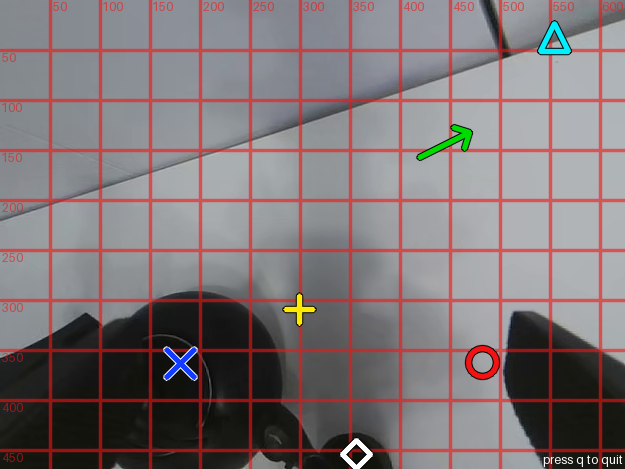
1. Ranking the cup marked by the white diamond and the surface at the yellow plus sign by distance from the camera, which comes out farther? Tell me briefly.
The surface at the yellow plus sign.
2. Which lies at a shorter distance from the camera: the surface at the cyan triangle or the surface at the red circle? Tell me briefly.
It looks like the surface at the red circle is nearer.
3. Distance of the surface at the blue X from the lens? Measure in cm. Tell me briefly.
It's 33.4 centimeters away.
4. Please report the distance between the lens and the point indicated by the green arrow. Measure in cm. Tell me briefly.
About 41.9 centimeters from the camera.
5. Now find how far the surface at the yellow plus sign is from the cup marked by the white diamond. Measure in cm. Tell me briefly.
They're about 11.9 centimeters apart.
